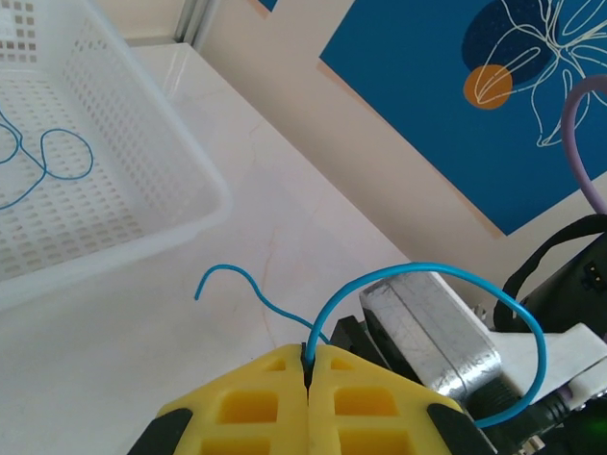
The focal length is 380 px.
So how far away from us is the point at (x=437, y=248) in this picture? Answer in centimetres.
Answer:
66.0cm
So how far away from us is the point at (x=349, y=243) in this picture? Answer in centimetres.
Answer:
57.9cm
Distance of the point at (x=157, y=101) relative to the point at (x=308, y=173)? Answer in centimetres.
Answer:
29.8cm
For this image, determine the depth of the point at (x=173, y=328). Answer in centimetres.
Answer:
36.1cm
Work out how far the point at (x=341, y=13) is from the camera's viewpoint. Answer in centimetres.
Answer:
57.1cm
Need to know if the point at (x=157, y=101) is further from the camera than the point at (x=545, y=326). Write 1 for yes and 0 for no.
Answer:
1
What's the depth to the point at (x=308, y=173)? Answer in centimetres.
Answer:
63.0cm
